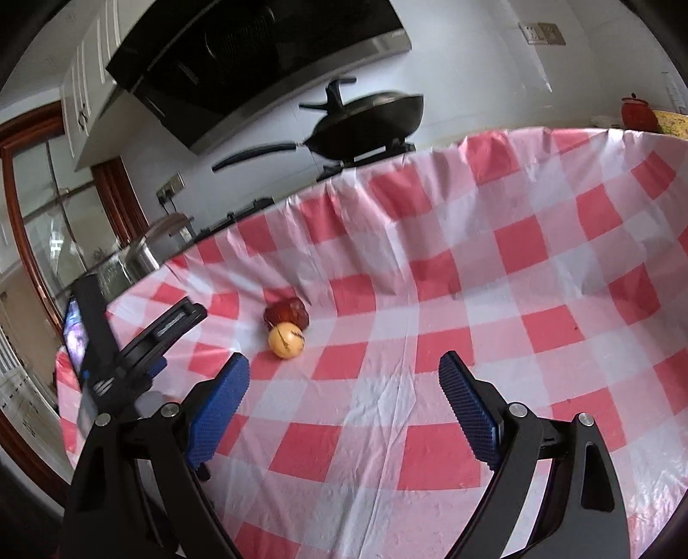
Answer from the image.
What's the camera-distance offset of the spot at pixel (199,307) beyond the spot at pixel (204,447)? No need to be exact. Answer in a sentence.
Answer: With the spot at pixel (204,447) set to zero depth, the spot at pixel (199,307) sits at 14 centimeters.
Any yellow fruit in view?
Answer: Yep
I need to know which of the spot at pixel (300,173) and the spot at pixel (481,167) is farther from the camera. Answer in a sentence.
Answer: Depth comparison of the spot at pixel (300,173) and the spot at pixel (481,167): the farther is the spot at pixel (300,173).
Point to the red fruit.
Answer: (287,313)
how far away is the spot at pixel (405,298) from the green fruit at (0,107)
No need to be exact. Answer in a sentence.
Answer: I don't see the green fruit anywhere in the frame.
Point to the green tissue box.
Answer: I can't tell, because I don't see any green tissue box.
